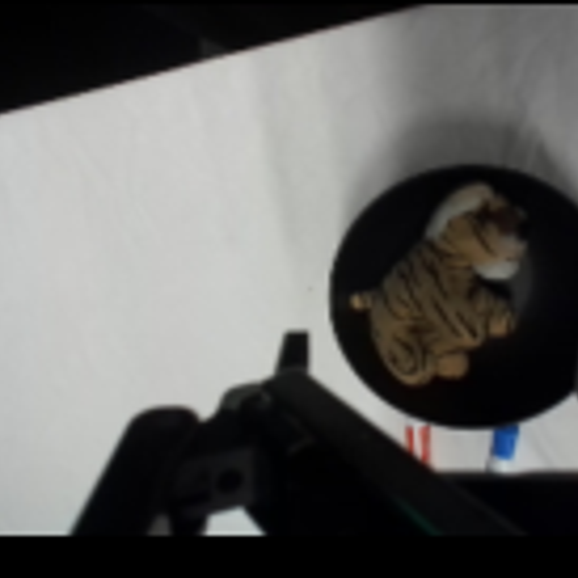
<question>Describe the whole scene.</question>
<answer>A striped plush tiger lies in a round black bowl or pan on a white surface. Dark gripper parts fill the lower part of the view, and some red and blue items peek out below the bowl. The top left corner is dark.</answer>
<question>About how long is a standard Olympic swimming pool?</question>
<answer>50 metres</answer>
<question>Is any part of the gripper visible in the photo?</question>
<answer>Yes, it is.</answer>
<question>what is distance of the point at (322, 158) to the camera
I need it in centimeters. Tell me briefly.</question>
<answer>About 36.6 cm from the camera.</answer>
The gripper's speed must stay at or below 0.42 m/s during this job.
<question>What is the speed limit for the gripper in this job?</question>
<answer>The speed limit is 0.42 m/s.</answer>
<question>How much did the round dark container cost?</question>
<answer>I can't tell its price from a photo.</answer>
